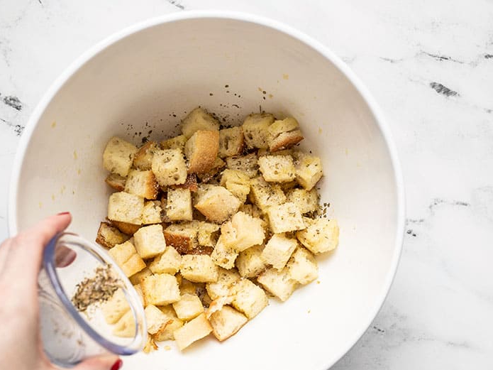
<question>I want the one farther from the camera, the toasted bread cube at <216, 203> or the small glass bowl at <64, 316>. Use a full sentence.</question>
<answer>Comparing how far the toasted bread cube at <216, 203> and the small glass bowl at <64, 316> are from the camera, the farther is the toasted bread cube.</answer>
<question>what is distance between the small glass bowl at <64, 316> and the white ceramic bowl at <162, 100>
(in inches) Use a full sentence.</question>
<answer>The 3D distance between the small glass bowl at <64, 316> and the white ceramic bowl at <162, 100> comes to 7.8 inches.</answer>
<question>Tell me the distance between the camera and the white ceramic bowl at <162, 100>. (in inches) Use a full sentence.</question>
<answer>The white ceramic bowl at <162, 100> has a depth from the camera of 27.2 inches.</answer>
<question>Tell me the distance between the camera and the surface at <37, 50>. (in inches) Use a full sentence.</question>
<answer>The distance between the lens and the surface at <37, 50> is 28.3 inches.</answer>
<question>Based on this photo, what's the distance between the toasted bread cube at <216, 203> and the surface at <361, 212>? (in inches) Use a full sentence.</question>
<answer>From the toasted bread cube at <216, 203> to the surface at <361, 212> it is 4.0 inches.</answer>
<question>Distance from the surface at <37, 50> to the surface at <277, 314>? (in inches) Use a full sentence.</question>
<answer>The distance from the surface at <277, 314> to the surface at <37, 50> is 10.3 inches.</answer>
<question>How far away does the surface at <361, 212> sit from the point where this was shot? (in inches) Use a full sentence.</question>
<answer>The surface at <361, 212> has a depth from the camera of 25.9 inches.</answer>
